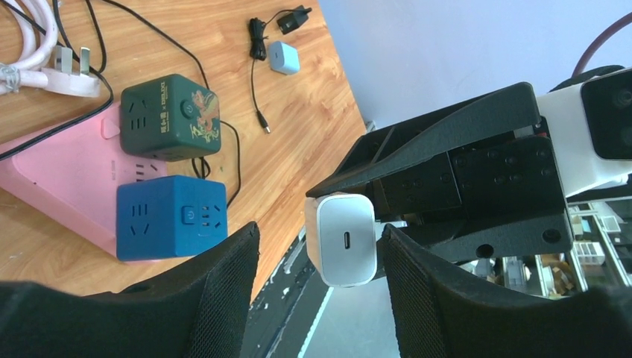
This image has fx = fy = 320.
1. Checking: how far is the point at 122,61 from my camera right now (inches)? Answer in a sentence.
The photo places the point at 122,61 at a depth of 12.0 inches.
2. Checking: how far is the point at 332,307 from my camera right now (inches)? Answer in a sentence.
The photo places the point at 332,307 at a depth of 21.6 inches.
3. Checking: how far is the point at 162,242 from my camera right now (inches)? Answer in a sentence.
The photo places the point at 162,242 at a depth of 8.8 inches.
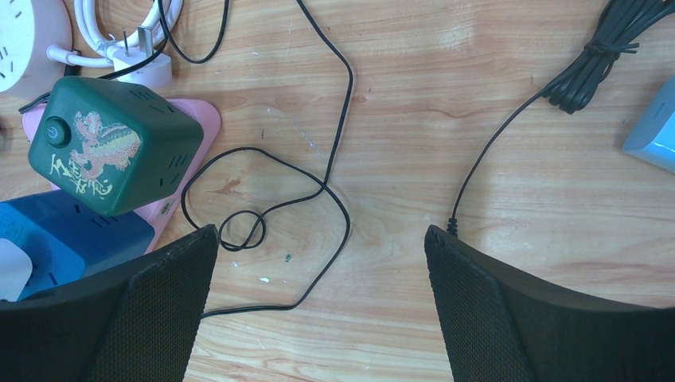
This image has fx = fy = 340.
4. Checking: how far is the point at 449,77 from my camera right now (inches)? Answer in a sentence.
The photo places the point at 449,77 at a depth of 7.8 inches.
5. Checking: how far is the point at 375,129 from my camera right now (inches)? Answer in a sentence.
The photo places the point at 375,129 at a depth of 8.4 inches.
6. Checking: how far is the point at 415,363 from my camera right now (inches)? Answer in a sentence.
The photo places the point at 415,363 at a depth of 8.5 inches.
